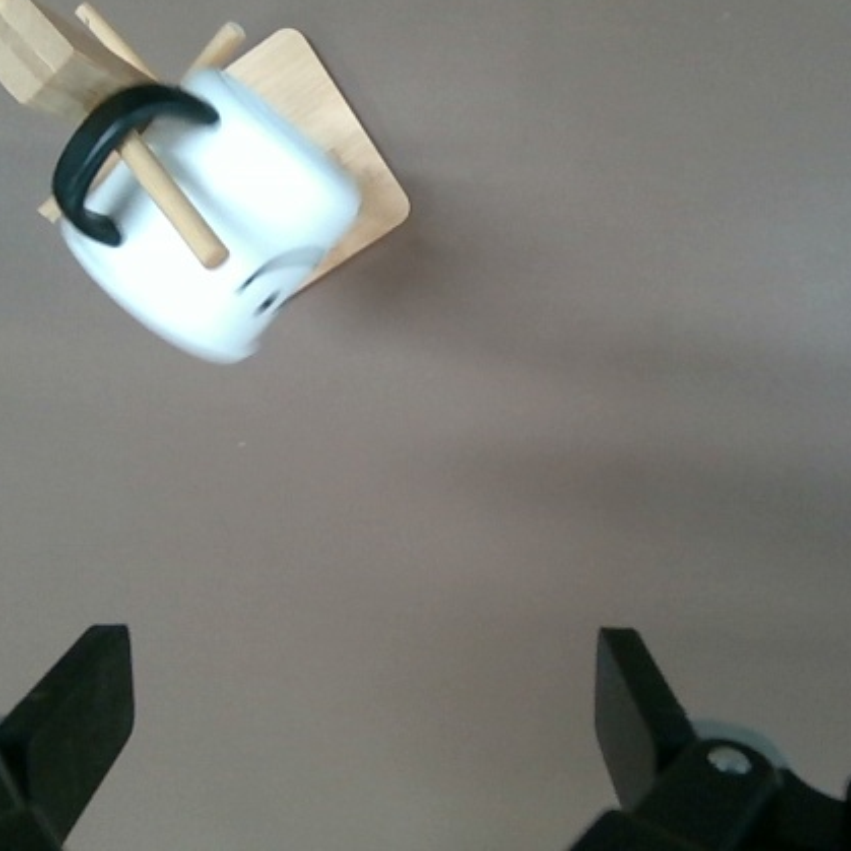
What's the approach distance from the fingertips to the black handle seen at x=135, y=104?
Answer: That'd be 4.5 inches.
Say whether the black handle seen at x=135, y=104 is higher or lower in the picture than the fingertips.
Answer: In the picture, the black handle seen at x=135, y=104 appears higher than the fingertips.
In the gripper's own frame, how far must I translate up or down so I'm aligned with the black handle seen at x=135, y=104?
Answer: It's 5.6 inches up in the gripper's frame.
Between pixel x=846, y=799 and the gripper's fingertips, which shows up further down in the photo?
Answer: In the photo, pixel x=846, y=799 appears further down.
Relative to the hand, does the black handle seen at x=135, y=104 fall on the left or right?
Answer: Left.
